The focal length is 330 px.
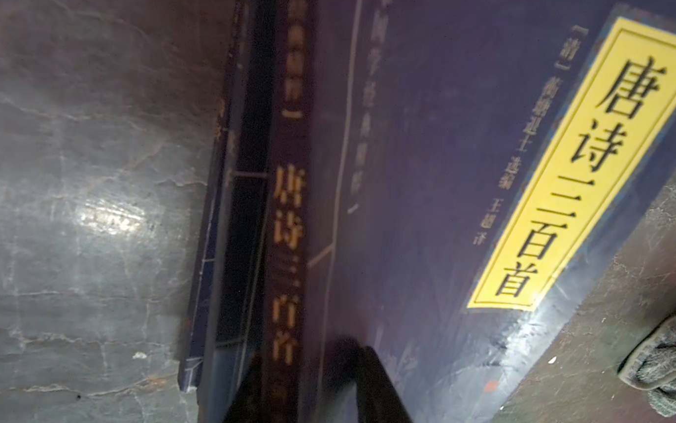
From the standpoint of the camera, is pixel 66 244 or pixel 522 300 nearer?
pixel 66 244

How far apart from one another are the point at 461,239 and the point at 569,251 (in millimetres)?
51

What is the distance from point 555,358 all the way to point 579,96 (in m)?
0.32

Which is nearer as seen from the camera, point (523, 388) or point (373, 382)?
point (373, 382)

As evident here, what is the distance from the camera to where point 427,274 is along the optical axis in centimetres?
11.1

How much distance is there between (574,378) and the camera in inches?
15.22

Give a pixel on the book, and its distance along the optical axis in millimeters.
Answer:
(460, 140), 87 millimeters

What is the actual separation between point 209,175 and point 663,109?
147 millimetres

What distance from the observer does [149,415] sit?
171mm

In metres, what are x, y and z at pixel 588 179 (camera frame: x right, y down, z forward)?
(0.080, -0.010, 0.112)

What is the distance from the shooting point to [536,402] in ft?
1.23

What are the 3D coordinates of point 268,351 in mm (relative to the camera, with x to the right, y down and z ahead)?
(-14, 26, 69)

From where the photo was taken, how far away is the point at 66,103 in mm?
94

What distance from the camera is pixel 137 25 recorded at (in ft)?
0.30

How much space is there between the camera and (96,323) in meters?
0.14

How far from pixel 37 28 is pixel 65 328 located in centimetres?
10.7

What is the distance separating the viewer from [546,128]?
9.6 cm
